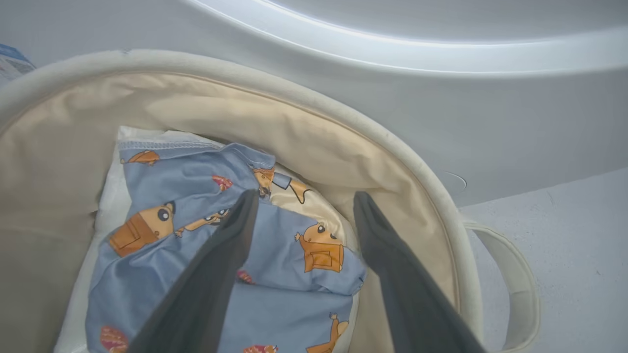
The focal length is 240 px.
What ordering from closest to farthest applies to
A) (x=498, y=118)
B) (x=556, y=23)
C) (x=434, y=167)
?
(x=556, y=23) < (x=498, y=118) < (x=434, y=167)

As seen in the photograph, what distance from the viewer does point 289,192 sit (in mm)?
233

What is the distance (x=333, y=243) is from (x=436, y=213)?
93 millimetres

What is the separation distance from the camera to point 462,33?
0.137 meters

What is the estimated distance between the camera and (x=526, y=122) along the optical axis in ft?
0.550

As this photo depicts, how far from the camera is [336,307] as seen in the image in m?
0.202

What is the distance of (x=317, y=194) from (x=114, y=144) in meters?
0.195

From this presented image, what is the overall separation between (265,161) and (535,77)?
0.674 ft

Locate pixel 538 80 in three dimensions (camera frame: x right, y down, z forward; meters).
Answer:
(0.134, -0.054, 0.137)

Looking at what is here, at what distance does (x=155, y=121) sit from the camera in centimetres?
22.1

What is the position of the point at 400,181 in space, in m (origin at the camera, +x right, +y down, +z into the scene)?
(0.071, 0.010, 0.196)

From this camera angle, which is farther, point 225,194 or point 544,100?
point 225,194

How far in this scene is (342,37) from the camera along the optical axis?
6.07 inches

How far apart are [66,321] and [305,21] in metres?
0.291

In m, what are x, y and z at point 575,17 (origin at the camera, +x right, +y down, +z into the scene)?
(0.135, -0.078, 0.113)

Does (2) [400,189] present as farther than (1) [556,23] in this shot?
Yes

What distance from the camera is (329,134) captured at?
19.7 cm

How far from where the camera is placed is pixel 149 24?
151mm

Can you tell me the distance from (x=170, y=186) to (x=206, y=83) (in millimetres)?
91

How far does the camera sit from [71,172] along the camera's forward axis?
0.609 ft

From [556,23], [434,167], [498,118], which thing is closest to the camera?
[556,23]

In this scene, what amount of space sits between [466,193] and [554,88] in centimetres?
21.6

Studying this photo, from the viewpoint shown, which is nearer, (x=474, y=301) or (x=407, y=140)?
(x=474, y=301)
